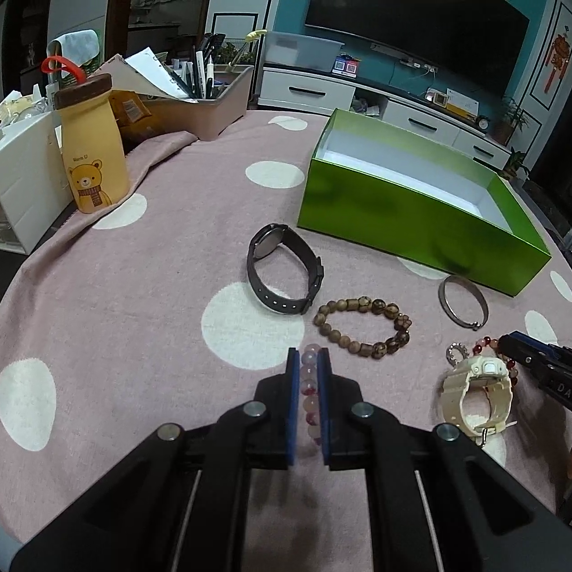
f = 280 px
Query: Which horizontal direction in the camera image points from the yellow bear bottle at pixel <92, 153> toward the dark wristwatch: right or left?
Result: right
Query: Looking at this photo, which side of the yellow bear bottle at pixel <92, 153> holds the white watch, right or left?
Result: right
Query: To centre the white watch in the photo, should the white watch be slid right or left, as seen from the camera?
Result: left
